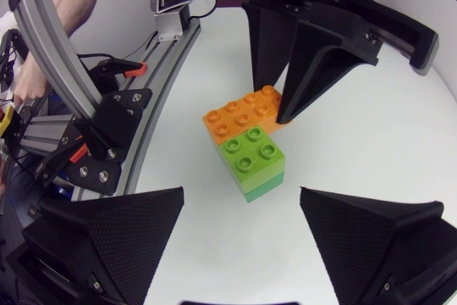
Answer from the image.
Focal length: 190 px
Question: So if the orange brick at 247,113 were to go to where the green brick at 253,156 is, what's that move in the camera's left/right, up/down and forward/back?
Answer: right 3 millimetres, down 30 millimetres, back 23 millimetres

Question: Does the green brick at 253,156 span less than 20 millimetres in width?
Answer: no

